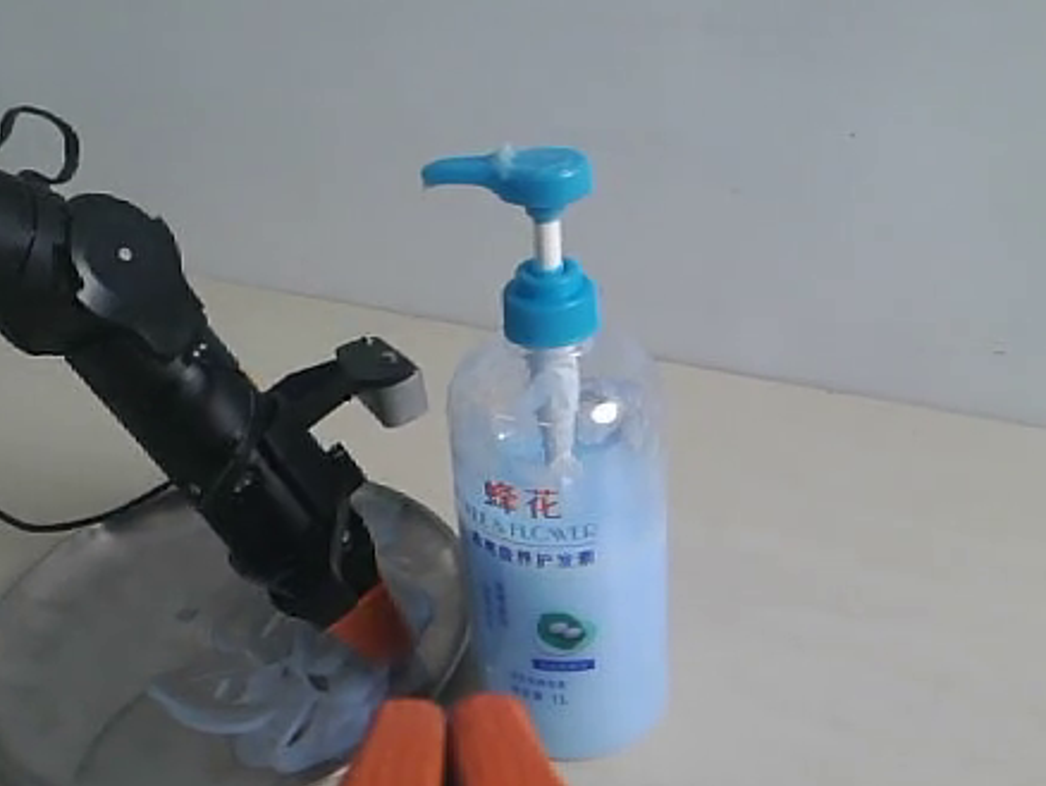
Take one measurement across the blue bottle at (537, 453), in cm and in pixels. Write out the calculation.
True size ≈ 7.9 cm
Edges: (455, 462), (656, 442)
Size in the image = sqrt((656 - 455)^2 + (462 - 442)^2) = 202 px
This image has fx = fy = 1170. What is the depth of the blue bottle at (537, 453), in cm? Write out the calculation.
Distance from the camera = focal length * true size / size in the image = 1170 * 7.9 / 202 = 45.8 cm
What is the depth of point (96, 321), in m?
0.46
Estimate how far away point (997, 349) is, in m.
0.68
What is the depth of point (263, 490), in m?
0.50
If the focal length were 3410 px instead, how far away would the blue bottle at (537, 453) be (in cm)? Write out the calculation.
Distance from the camera = focal length * true size / size in the image = 3410 * 7.9 / 202 = 133.4 cm
